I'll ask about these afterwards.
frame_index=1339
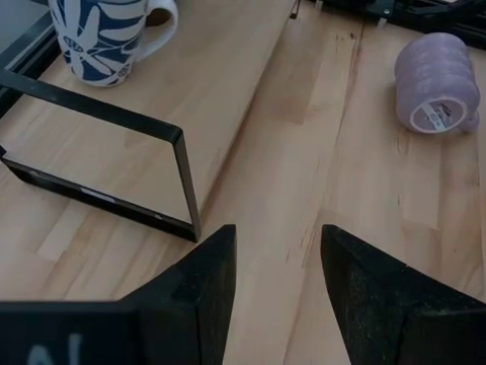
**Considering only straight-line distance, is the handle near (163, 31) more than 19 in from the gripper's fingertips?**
no

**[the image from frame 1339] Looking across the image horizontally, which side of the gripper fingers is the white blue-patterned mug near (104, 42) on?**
left

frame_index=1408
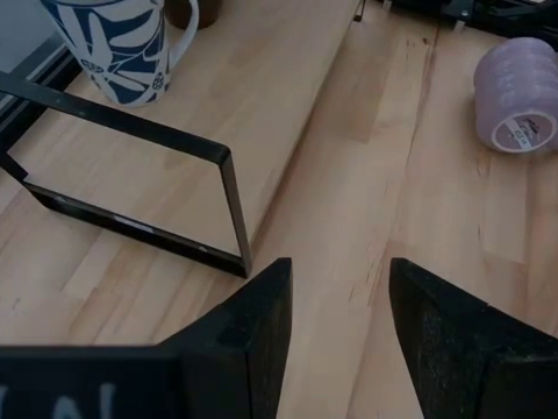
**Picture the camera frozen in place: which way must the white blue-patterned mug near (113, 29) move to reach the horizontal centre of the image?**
right

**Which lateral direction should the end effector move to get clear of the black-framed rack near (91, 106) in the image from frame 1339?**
right

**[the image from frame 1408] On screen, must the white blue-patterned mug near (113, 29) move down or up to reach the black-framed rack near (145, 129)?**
down

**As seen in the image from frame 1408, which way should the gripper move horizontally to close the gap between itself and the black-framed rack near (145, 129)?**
left

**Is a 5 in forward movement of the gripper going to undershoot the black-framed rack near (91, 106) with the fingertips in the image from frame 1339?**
no

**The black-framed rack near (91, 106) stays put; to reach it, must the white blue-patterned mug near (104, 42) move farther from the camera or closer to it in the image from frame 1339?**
closer

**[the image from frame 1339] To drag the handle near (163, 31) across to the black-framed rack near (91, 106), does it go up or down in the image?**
down

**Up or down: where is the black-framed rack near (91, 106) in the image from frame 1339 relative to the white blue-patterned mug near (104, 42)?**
down

